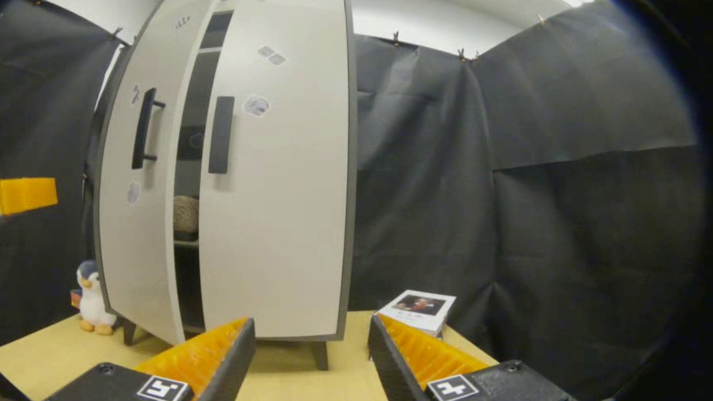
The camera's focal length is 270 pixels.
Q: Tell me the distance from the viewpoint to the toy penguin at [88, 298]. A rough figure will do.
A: Its depth is about 14 in.
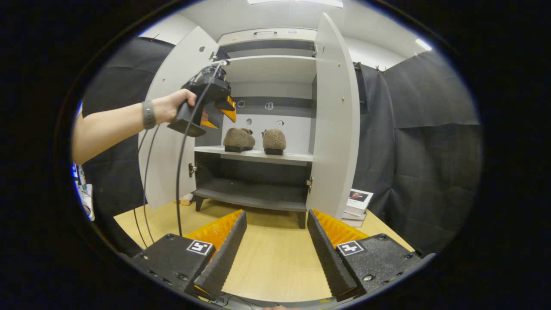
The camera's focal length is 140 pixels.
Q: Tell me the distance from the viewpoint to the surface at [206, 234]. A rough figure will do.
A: Its depth is about 3 in.
